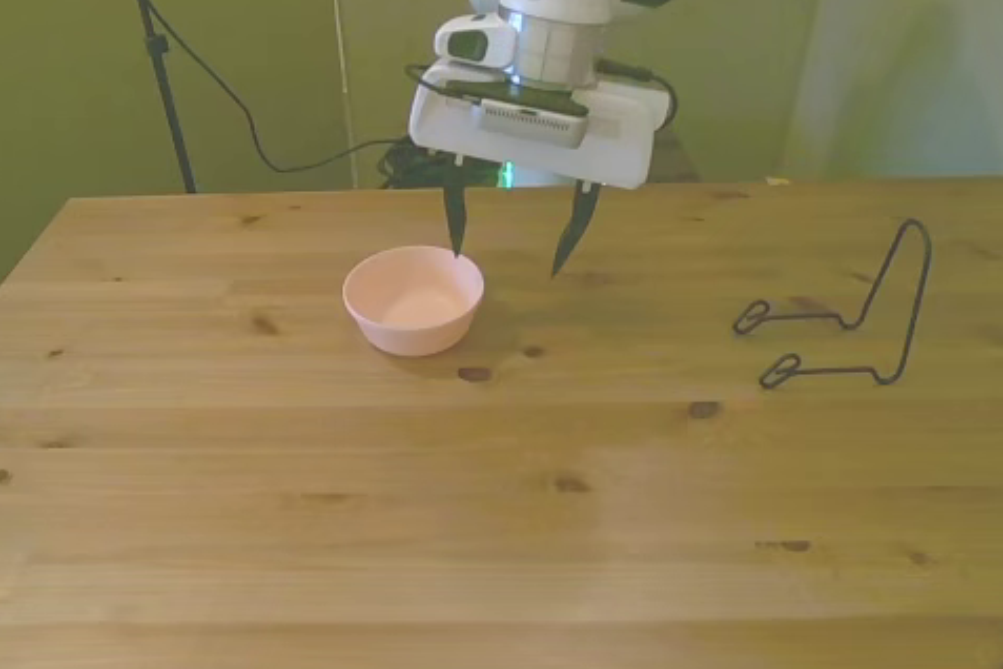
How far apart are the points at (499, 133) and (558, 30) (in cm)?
10.1
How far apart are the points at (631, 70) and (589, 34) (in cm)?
5.3
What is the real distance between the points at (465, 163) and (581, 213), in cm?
10.5
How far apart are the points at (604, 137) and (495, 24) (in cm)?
12.3
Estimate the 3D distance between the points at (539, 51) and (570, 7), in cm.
3.8
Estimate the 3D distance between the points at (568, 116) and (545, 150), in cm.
3.3
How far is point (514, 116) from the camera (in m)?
0.665
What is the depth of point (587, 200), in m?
0.686
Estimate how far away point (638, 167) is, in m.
0.659
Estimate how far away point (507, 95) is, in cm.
66.2
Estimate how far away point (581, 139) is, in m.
0.660
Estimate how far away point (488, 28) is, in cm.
62.7
